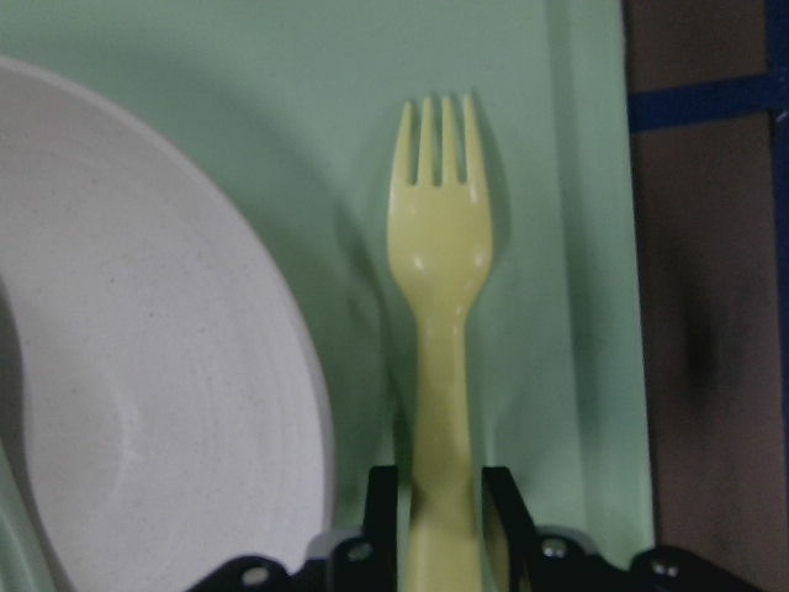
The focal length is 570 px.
Robot, how far up or down in your own frame do you need to shift to line up with the plate @ x=165, y=426?
(A) 2.0 cm down (B) 2.0 cm up
(B)
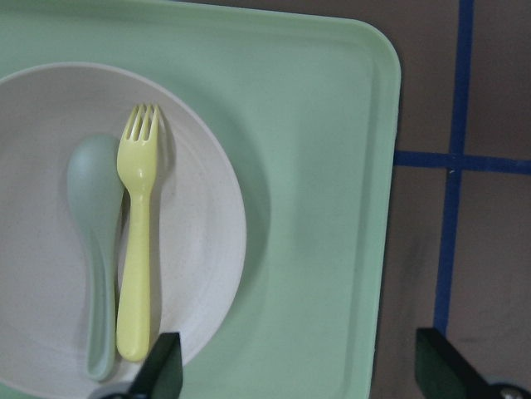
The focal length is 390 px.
Robot, how far up or down in your own frame do you need to shift to line up with the plate @ x=54, y=104?
(A) 10.9 cm up (B) 10.9 cm down
(A)
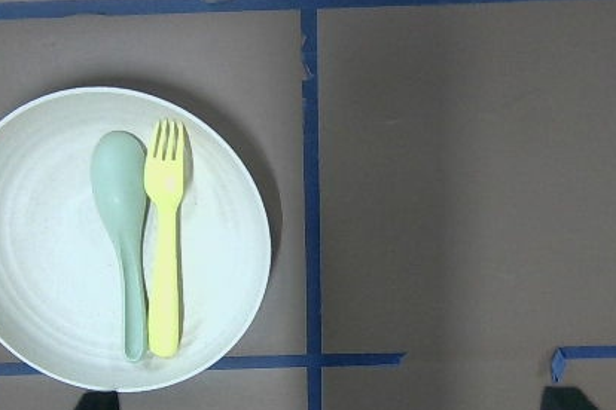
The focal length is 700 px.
Robot, how far up or down in your own frame do you need to shift to line up with the fork @ x=165, y=152?
(A) 3.5 cm up (B) 3.5 cm down
(A)
